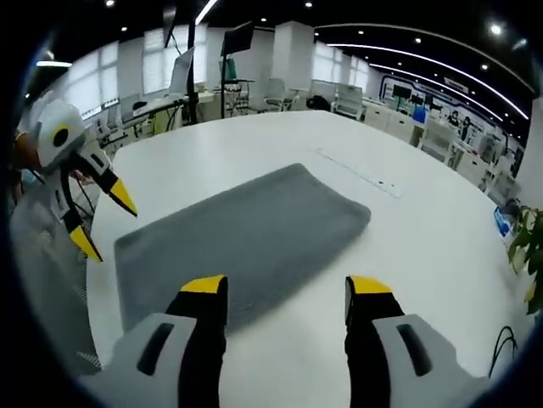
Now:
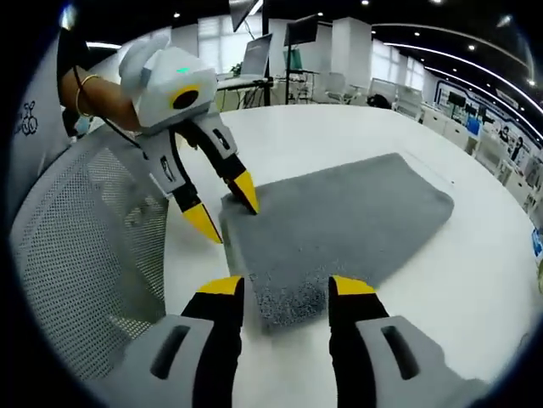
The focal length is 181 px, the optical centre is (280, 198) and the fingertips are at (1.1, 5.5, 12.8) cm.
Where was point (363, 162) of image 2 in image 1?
[262, 179]
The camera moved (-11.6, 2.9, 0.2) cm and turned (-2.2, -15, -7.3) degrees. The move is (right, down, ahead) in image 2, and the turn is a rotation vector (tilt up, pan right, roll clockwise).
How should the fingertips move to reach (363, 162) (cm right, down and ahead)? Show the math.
Match in image 1: (262, 179)
Lens distortion: too large to triangulate
Depth by eye ≈ 31.5 cm
Right of the camera ≈ 15.8 cm
Down from the camera ≈ -6.9 cm
From the fingertips = (right, down, depth) − fingertips = (15.8, -6.9, 31.5) − (1.1, 5.5, 12.8) = (14.7, -12.4, 18.7) cm
Would the fingertips close on that exact spot? no
